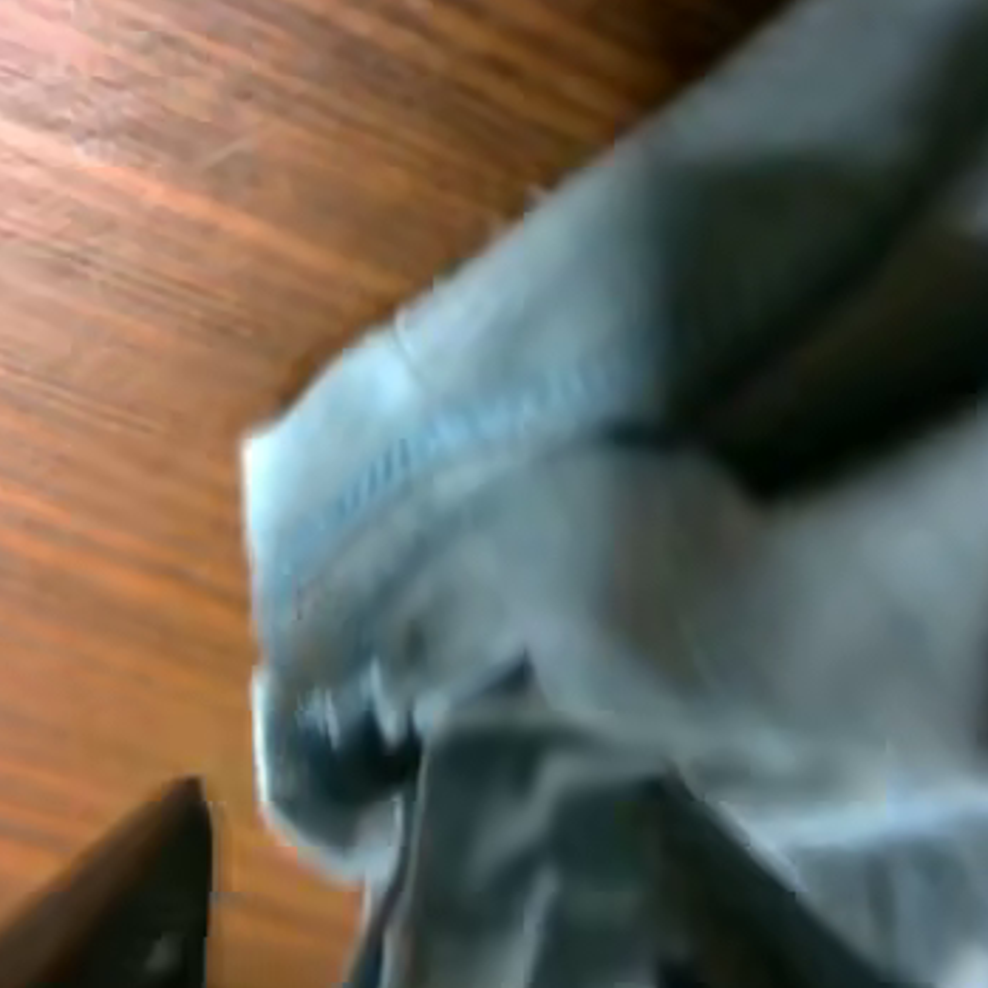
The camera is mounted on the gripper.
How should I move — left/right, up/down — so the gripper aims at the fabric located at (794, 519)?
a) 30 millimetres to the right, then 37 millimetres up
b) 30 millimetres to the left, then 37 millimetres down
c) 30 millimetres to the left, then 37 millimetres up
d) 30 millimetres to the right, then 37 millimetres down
a)
